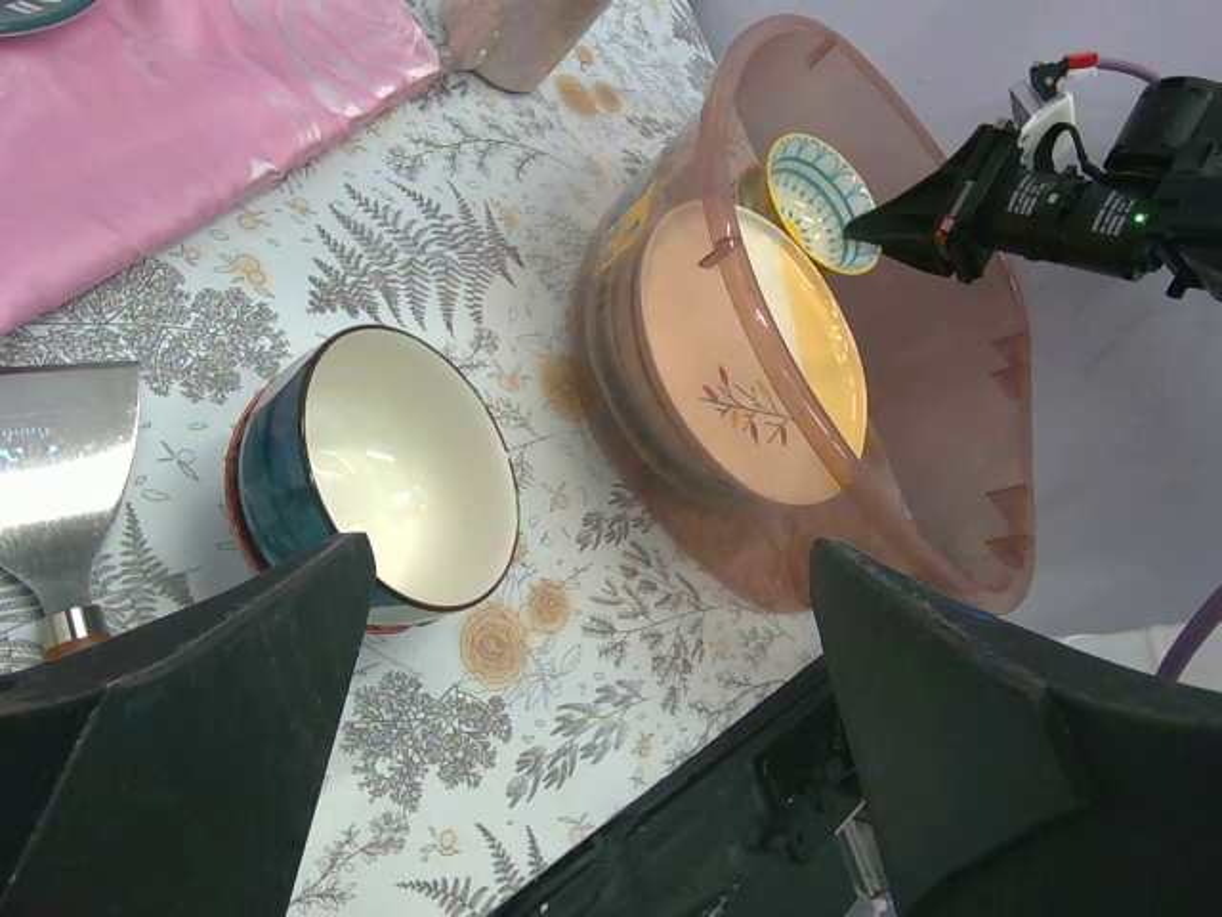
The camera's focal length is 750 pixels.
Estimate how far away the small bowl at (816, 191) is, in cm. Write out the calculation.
True span ≈ 12.4 cm
Edge pixels: (772, 147), (877, 261)
Apparent span = √((877 − 772)² + (261 − 147)²) = 155 px
Distance = focal length × true span ÷ apparent span = 750 × 12.4 ÷ 155 = 60.0 cm
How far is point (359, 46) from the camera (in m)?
0.429
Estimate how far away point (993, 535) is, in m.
0.484
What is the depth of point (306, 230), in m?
0.388
